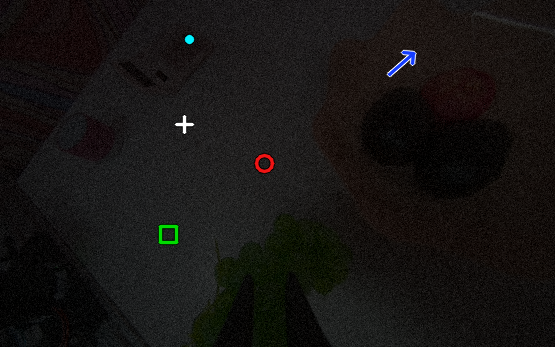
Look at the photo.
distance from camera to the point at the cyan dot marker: 35.2 cm
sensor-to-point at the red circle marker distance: 27.0 cm
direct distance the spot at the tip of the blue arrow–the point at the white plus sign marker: 33.3 cm
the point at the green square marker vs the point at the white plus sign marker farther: The point at the white plus sign marker
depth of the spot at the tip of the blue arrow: 23.4 cm
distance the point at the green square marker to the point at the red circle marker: 16.4 cm
